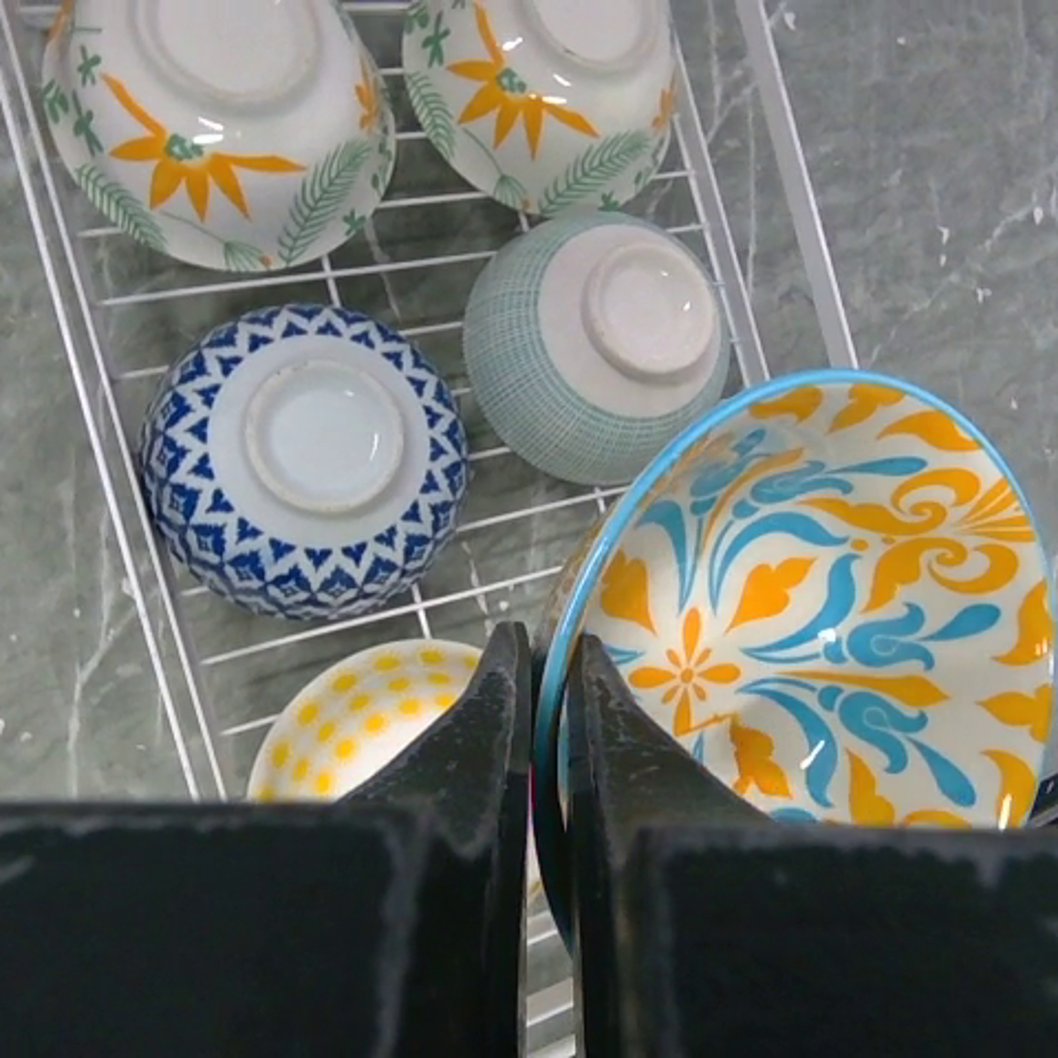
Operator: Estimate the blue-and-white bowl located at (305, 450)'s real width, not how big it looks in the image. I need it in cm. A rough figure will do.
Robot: 11 cm
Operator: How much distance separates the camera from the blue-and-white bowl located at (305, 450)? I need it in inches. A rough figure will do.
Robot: 10 in
